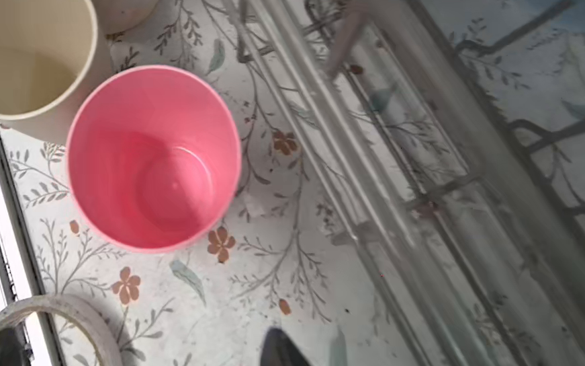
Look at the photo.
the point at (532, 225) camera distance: 100 mm
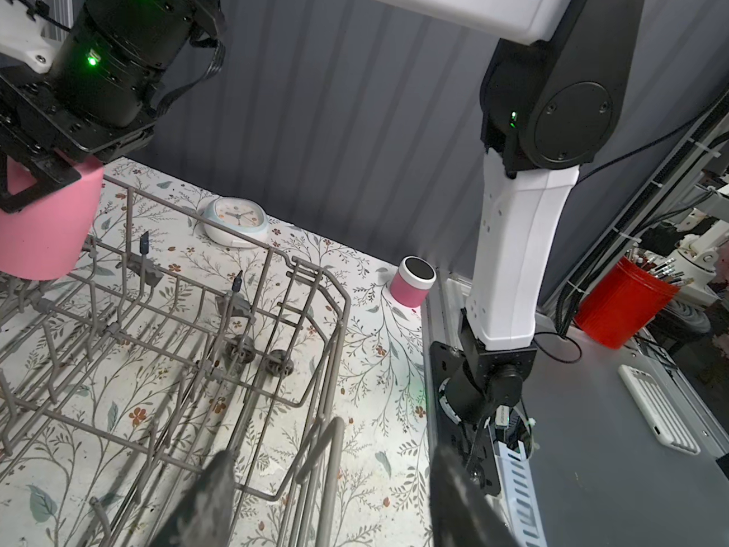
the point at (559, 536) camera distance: 455 mm
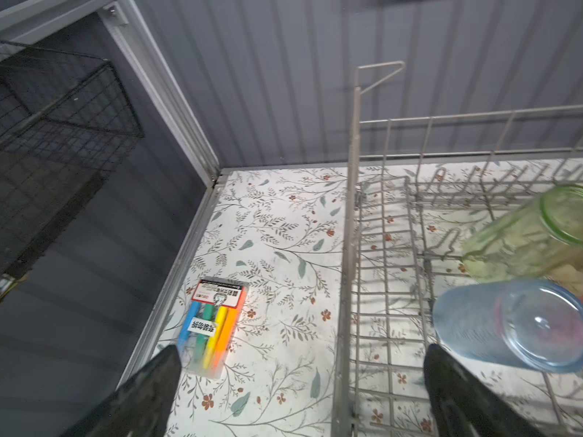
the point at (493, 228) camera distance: 288 mm
